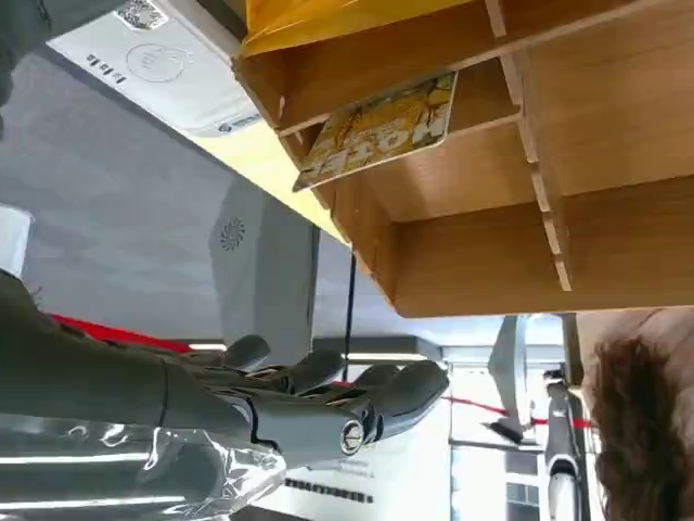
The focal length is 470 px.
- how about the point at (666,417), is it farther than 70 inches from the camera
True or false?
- false
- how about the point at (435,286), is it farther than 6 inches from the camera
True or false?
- true
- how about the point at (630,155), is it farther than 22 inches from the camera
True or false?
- false
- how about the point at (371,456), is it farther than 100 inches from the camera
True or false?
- true
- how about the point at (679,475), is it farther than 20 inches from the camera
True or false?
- true
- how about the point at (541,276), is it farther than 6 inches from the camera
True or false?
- true
